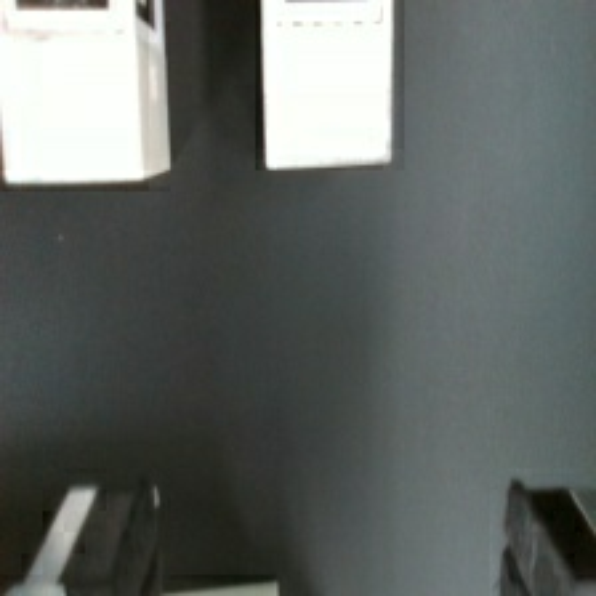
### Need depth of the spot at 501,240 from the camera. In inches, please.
Around 5.5 in.

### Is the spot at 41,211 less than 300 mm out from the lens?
Yes.

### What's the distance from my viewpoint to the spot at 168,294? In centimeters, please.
Around 13.1 cm.

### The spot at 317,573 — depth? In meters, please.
Around 0.146 m.

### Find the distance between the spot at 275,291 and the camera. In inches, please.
Around 5.3 in.

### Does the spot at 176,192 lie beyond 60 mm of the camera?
Yes.

